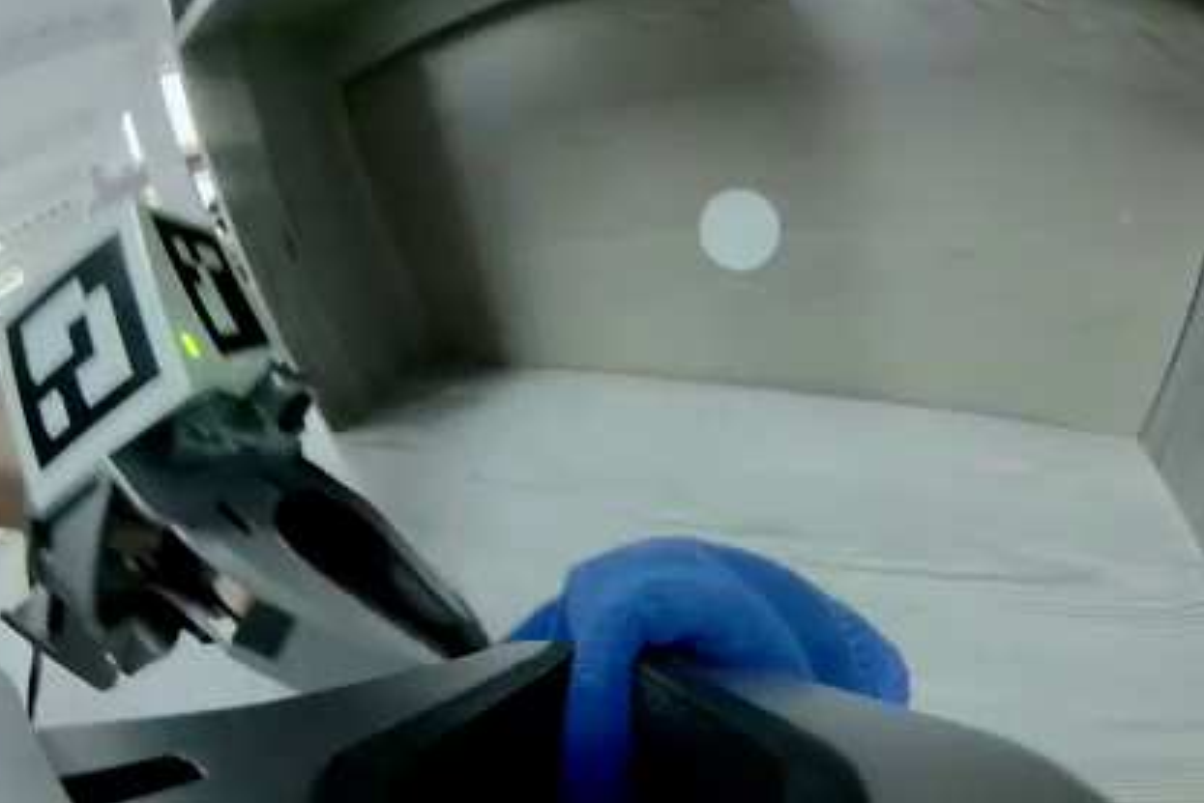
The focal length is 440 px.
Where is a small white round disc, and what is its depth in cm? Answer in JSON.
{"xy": [741, 233], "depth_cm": 25.2}
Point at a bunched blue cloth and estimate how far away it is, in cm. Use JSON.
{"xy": [706, 610], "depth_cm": 9.7}
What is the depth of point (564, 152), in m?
0.267
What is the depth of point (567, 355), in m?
0.366
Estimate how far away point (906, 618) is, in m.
0.147
